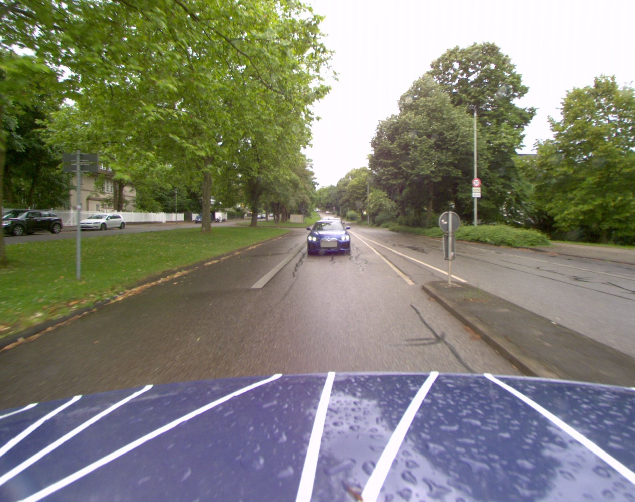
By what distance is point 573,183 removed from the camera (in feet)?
61.1

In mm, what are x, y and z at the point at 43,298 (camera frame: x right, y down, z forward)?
(-5264, 885, 6283)

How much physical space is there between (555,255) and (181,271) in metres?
15.6

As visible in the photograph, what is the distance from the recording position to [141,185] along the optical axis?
4066 centimetres

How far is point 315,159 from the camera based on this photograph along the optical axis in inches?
2285

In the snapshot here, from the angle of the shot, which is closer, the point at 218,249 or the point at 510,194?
the point at 218,249

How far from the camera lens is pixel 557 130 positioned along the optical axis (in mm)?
17764

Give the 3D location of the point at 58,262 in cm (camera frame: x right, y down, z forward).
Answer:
(-758, 28, 943)

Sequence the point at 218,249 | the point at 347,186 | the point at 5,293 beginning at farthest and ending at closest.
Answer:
the point at 347,186, the point at 218,249, the point at 5,293

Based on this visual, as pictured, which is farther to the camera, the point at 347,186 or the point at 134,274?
the point at 347,186

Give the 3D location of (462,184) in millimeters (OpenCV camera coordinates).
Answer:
(15307, -6992, 30772)

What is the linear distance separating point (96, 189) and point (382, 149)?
34.5 metres

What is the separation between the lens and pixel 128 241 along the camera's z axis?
15.9 metres

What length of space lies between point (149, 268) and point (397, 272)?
757 centimetres

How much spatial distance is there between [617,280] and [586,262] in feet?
14.7

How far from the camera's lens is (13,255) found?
9.64 meters

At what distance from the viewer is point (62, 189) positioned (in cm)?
2918

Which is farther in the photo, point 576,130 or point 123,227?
point 123,227

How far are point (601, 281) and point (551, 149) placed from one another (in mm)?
15332

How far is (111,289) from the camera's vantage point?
282 inches

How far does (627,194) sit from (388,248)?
14517 mm

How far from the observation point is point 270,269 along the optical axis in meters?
10.3

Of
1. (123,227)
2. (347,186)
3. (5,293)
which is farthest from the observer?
(347,186)
